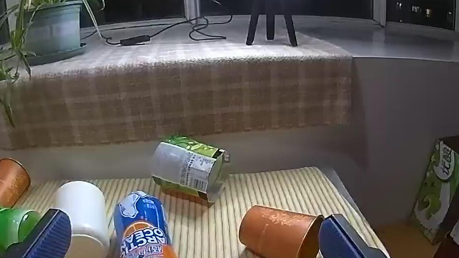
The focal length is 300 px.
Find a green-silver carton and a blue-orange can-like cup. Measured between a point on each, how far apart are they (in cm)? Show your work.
Green-silver carton: at (190, 168), depth ≈ 41.2 cm
Blue-orange can-like cup: at (148, 244), depth ≈ 28.4 cm
Offset in the image plane ≈ 7.3 cm
Depth offset = 41.2 - 28.4 = 12.8 cm
Straight-line distance = √(offset in the image plane² + depth offset²) = √(7.3² + 12.8²) = 14.7 cm
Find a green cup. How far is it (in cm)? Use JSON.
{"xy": [0, 227], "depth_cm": 30.8}
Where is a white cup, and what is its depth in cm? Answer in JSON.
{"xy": [86, 222], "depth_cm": 31.1}
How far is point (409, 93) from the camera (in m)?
0.495
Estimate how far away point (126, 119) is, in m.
0.484
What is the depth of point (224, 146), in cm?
51.5
